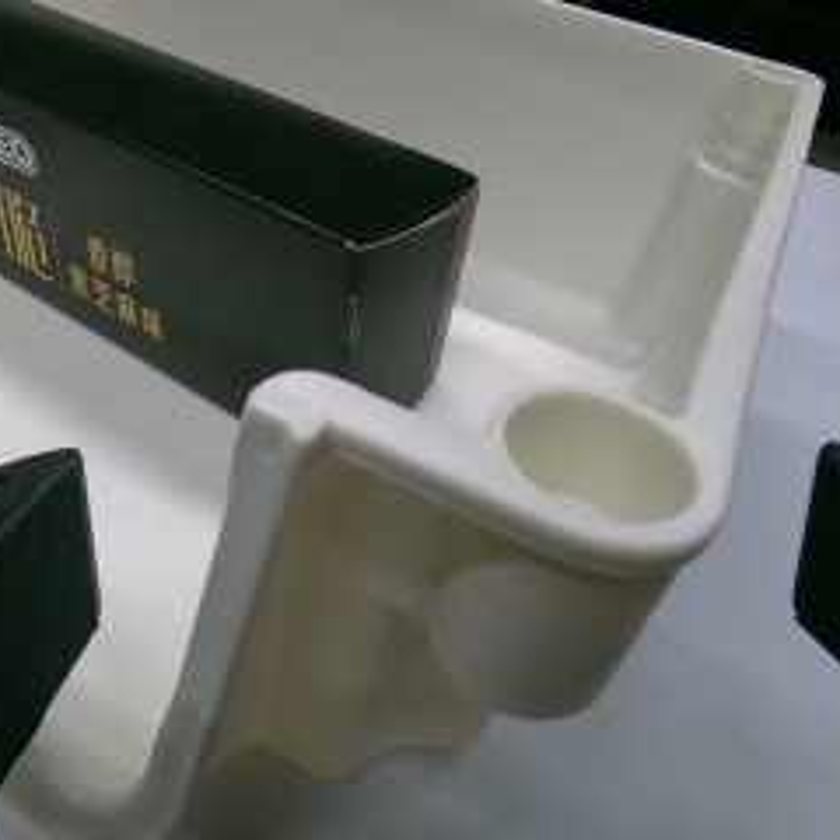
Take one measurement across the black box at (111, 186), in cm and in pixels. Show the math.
Physical size ≈ 6.8 cm
Opposite edges: (64, 308), (163, 53)
Apparent size = √((163 − 64)² + (308 − 53)²) = 274 px
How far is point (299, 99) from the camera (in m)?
0.255
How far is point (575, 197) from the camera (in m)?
0.227
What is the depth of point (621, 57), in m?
0.205
